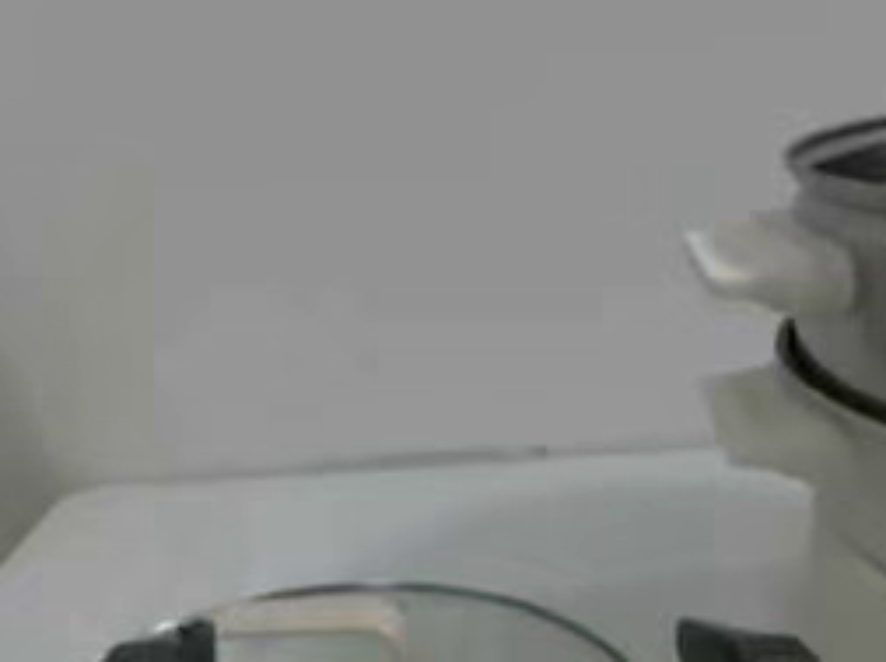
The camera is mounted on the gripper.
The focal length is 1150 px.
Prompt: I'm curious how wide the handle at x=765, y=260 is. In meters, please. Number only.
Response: 0.050

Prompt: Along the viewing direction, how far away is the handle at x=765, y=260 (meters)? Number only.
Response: 0.374

